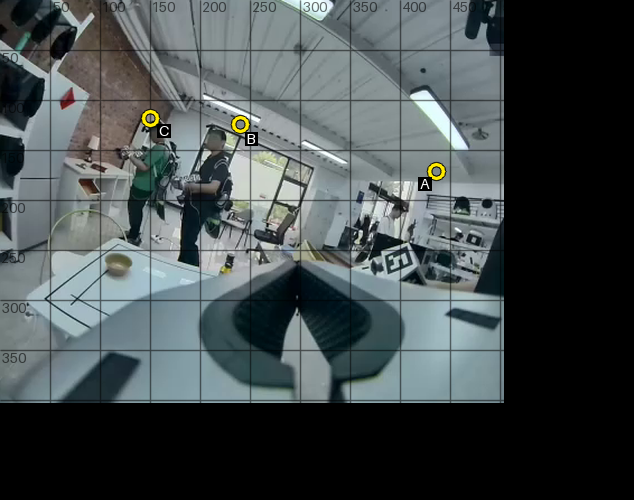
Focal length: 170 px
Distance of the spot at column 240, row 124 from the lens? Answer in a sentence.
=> The distance from the camera to the spot at column 240, row 124 comes out to 13.9ft.
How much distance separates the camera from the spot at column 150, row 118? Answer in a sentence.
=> From the viewpoint of this photo, the spot at column 150, row 118 is 9.8ft away.
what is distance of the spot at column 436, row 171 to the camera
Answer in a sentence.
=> Seen from the camera, the spot at column 436, row 171 lies at a depth of 6.9ft.
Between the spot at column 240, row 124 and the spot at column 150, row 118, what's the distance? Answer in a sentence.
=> The real-world distance between the spot at column 240, row 124 and the spot at column 150, row 118 is approximately 7.0ft.
